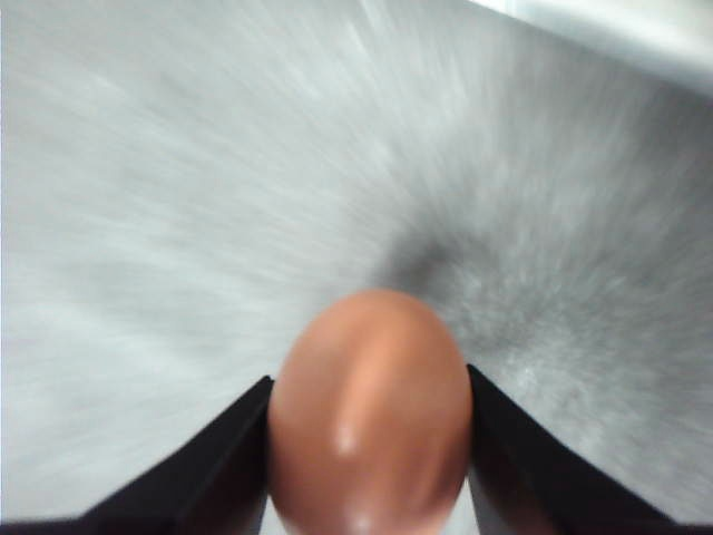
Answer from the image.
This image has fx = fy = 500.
<question>which is nearer, the spot at (x=488, y=204) or the reddish-brown egg at (x=368, y=414)
Answer in a sentence.</question>
<answer>Of the spot at (x=488, y=204) and the reddish-brown egg at (x=368, y=414), the one in front from the camera's view is the reddish-brown egg at (x=368, y=414).</answer>
<question>How much farther from the camera is the spot at (x=162, y=62) than the spot at (x=320, y=446)? No need to be exact. Answer in a sentence.</question>
<answer>From the camera, the spot at (x=162, y=62) is more distant than the spot at (x=320, y=446) by 77 millimetres.</answer>
<question>Of the spot at (x=662, y=109) and the spot at (x=120, y=97), which lies nearer to the camera? Answer in a sentence.</question>
<answer>In the depth comparison of the spot at (x=662, y=109) and the spot at (x=120, y=97), the closer one is the spot at (x=662, y=109).</answer>
<question>depth from camera for the spot at (x=662, y=213)
No need to be exact. Answer in a sentence.</question>
<answer>The spot at (x=662, y=213) lies at roughly 141 millimetres from the camera.</answer>
<question>If you stretched a string from the reddish-brown egg at (x=368, y=414) straight to the spot at (x=488, y=204), how long would it be? No need to be exact. Answer in a sentence.</question>
<answer>The distance separating the reddish-brown egg at (x=368, y=414) and the spot at (x=488, y=204) is roughly 86 millimetres.</answer>
<question>Could you work out the distance between the spot at (x=529, y=282) and the spot at (x=662, y=109)? No need to be exact. Answer in a sentence.</question>
<answer>The 3D distance between the spot at (x=529, y=282) and the spot at (x=662, y=109) comes to 59 millimetres.</answer>
